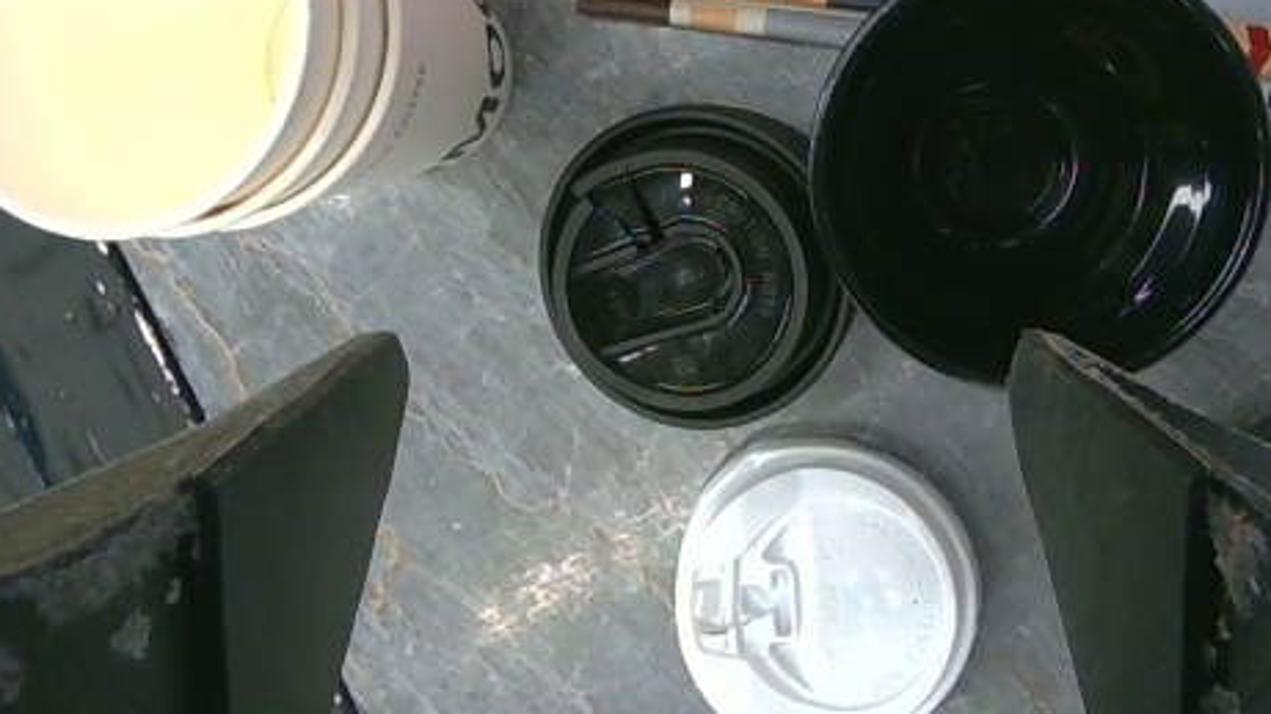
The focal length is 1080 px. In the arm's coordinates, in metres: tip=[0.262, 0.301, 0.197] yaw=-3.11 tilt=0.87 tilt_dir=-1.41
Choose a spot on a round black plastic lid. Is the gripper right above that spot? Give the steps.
Round black plastic lid: pixel (690, 290)
Where the gripper would land: (784, 287)
Offset right in the image ≈ -0.026 m
Offset up in the image ≈ -0.001 m
Image right, in the arm's axes = (cos(yaw), sin(yaw)) = (cos(-3.11), sin(-3.11)) = (-1.000, -0.032)
Image up, in the arm's axes = (-sin(yaw), cos(yaw)) = (0.032, -1.000)
Move = offset right * image right + offset up * image up = -0.026 * (-1.000, -0.032) + (-0.001) * (0.032, -1.000) = (0.026, 0.002) m
Goal = tip + move = (0.262, 0.301) + (0.026, 0.002) = (0.288, 0.303) m
Distance to move = sqrt(0.026^2 + 0.002^2) = 0.026 m
Lined up (within 0.02 m)? 0.026 >= 0.02, so no
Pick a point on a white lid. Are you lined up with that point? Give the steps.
White lid: pixel (825, 566)
Where the gripper would land: (784, 287)
Offset right in the image ≈ 0.008 m
Offset up in the image ≈ -0.083 m
Image right, in the arm's axes = (cos(yaw), sin(yaw)) = (cos(-3.11), sin(-3.11)) = (-1.000, -0.032)
Image up, in the arm's axes = (-sin(yaw), cos(yaw)) = (0.032, -1.000)
Move = offset right * image right + offset up * image up = 0.008 * (-1.000, -0.032) + (-0.083) * (0.032, -1.000) = (-0.011, 0.083) m
Goal = tip + move = (0.262, 0.301) + (-0.011, 0.083) = (0.251, 0.384) m
Distance to move = sqrt((-0.011)^2 + 0.083^2) = 0.084 m
Lined up (within 0.02 m)? 0.084 >= 0.02, so no
